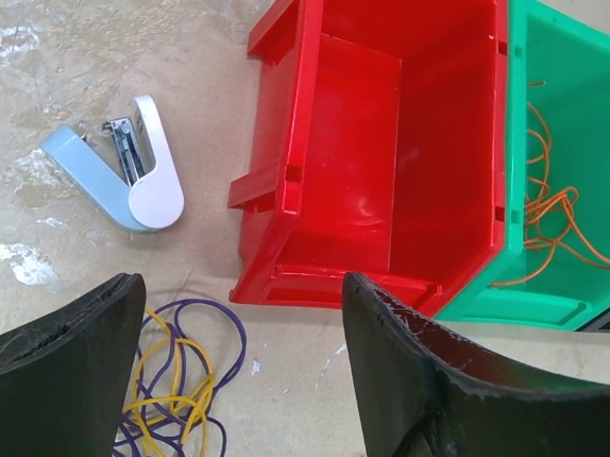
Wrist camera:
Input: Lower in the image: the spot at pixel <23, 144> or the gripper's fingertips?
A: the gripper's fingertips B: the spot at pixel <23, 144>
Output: A: the gripper's fingertips
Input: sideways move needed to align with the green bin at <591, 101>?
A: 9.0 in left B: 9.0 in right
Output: B: 9.0 in right
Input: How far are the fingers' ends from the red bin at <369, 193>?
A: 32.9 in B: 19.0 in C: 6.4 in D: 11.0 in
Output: C: 6.4 in
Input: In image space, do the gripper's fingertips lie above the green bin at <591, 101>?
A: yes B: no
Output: B: no
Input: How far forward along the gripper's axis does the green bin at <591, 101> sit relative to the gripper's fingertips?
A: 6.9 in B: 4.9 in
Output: A: 6.9 in
